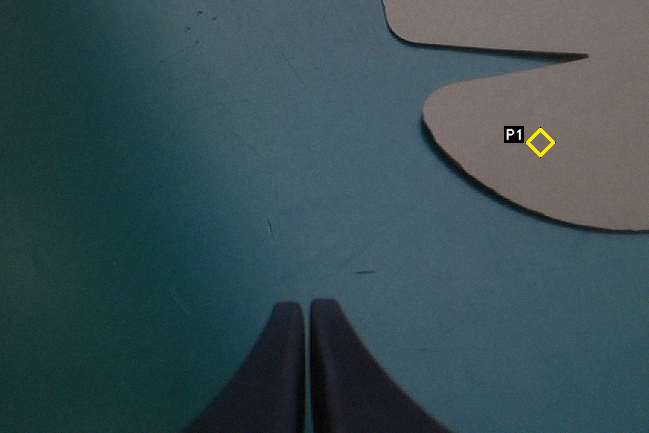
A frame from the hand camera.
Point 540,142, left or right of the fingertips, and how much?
12.3 cm right
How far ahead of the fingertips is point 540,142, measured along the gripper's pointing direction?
16.4 cm
